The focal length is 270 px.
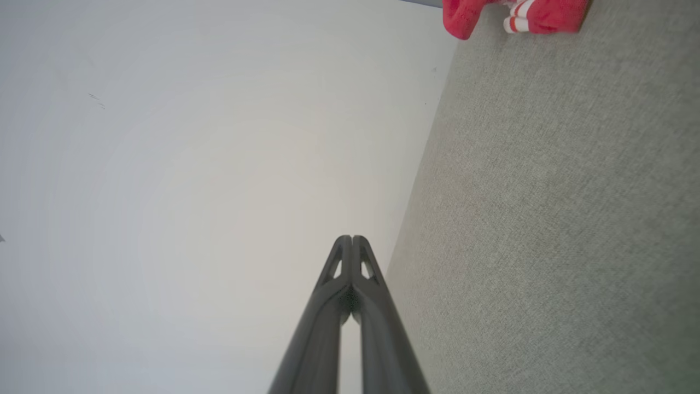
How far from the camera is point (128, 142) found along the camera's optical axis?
51.5 cm

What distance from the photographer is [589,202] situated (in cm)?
13.0

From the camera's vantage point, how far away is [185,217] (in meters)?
0.593

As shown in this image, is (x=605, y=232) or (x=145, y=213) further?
(x=145, y=213)

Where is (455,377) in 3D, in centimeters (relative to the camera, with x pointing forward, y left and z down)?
(22.7, -9.0, 13.7)

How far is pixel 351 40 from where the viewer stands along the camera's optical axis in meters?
0.513

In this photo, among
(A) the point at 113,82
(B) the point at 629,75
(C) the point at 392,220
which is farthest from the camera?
(C) the point at 392,220

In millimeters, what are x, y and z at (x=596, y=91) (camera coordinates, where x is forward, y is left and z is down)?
(129, -123, -63)

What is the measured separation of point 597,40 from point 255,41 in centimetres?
54.0

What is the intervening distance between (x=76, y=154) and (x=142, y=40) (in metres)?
0.260

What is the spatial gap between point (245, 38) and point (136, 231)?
471 millimetres

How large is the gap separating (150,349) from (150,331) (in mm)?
72

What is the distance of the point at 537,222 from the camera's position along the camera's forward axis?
0.158 metres

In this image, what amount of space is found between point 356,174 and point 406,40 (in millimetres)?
286

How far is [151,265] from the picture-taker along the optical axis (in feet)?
2.062

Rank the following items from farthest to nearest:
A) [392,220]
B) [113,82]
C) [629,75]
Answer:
1. [392,220]
2. [113,82]
3. [629,75]

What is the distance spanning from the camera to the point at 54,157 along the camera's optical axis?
0.502 metres

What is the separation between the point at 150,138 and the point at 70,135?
147mm

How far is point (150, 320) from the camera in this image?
68.9 centimetres

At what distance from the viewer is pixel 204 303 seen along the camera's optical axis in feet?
2.271

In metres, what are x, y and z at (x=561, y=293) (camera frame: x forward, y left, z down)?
(0.140, -0.113, 0.040)

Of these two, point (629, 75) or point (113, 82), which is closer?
point (629, 75)

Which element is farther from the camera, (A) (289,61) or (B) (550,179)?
(A) (289,61)
